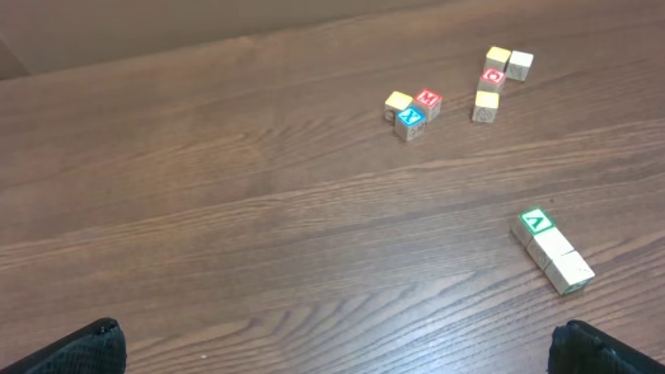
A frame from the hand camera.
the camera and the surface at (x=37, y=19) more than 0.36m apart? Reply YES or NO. YES.
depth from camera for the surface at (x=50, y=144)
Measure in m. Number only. 0.628
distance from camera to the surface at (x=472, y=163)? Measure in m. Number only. 0.546
